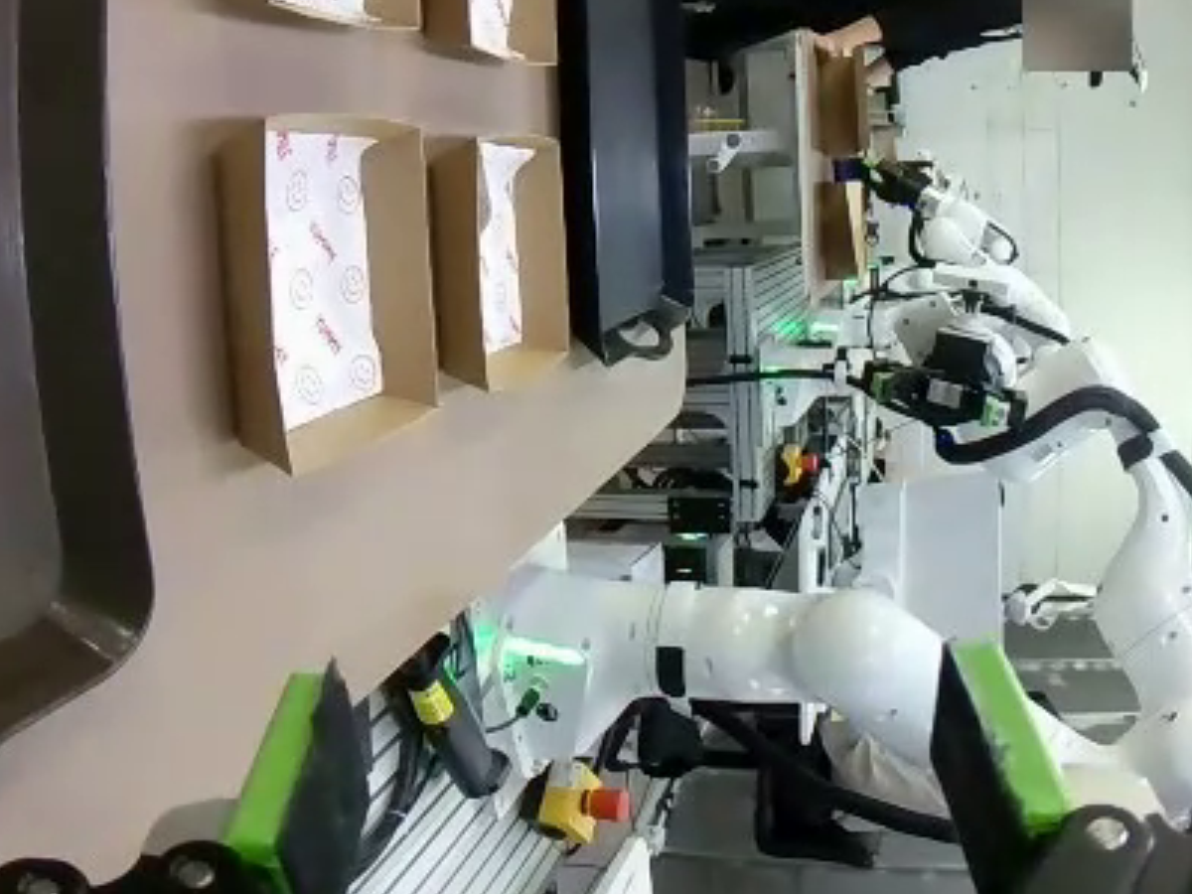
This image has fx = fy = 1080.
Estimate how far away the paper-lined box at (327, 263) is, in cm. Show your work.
True size ≈ 15.3 cm
Edges: (319, 117), (339, 457)
Size in the image = √((339 - 319)² + (457 - 117)²) = 341 px
Depth = focal length · true size / size in the image = 1080 · 15.3 / 341 = 48.5 cm
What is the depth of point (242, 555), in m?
0.424
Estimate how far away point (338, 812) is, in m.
0.114
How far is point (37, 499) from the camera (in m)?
0.310
